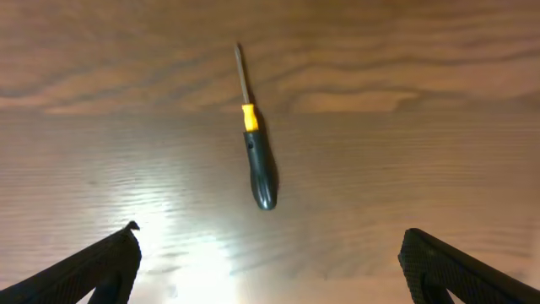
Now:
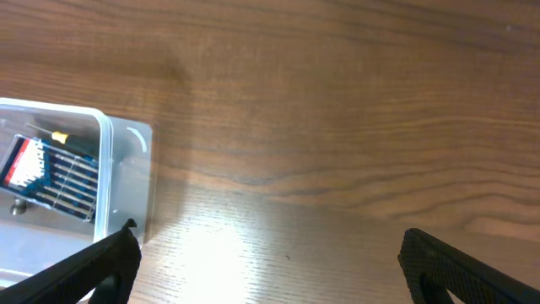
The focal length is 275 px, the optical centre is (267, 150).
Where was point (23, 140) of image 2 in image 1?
out of view
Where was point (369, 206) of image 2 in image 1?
[178, 101]
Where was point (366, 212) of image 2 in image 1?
[175, 110]
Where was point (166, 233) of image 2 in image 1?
out of view
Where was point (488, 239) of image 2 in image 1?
[317, 118]
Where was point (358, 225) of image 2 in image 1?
[169, 128]
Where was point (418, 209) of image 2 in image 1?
[235, 95]
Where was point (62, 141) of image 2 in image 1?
out of view
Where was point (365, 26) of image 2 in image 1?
out of view
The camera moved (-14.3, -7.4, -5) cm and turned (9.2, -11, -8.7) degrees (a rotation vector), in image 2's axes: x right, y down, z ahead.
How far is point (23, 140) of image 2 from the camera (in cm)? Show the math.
In image 1: out of view, so can't triangulate
Depth ≈ 34.9 cm
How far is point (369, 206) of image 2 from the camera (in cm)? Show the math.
In image 1: (178, 101)
Lens distortion: small
Without the rotation = (178, 101) rotated by (-9.2, 11, 8.7) degrees = (239, 138)
Disparity in x = 239 − 369 = -130 px
Pixels from centre = 239 − 267 = -28 px
Depth = (focal length × move right − pixels from centre × move ahead) / disparity = (275 × (-14.3) − (-28) × (-5)) / (-130) = (-3932.5 − 140) / (-130) = -4072.5 / (-130) = 31.3 cm
